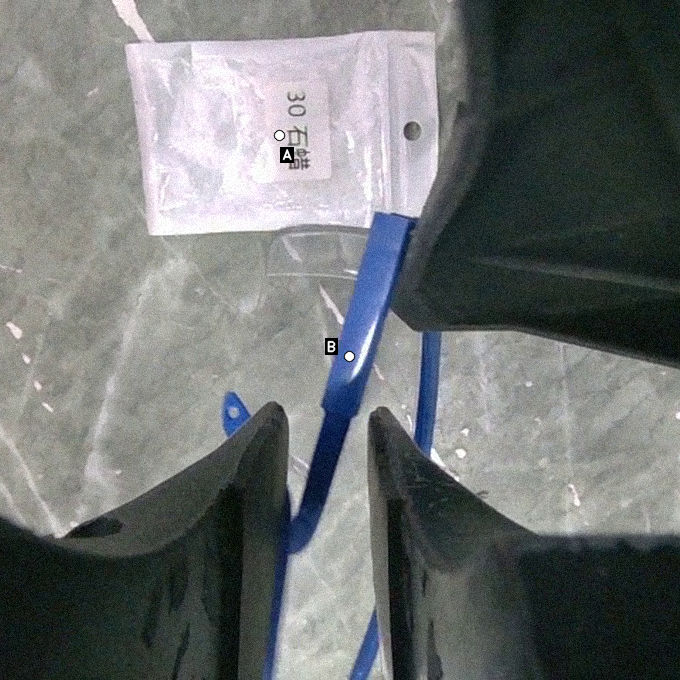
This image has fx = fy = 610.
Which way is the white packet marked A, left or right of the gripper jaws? Left
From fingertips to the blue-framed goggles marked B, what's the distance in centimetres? 2.7 centimetres
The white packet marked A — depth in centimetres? 19.5 centimetres
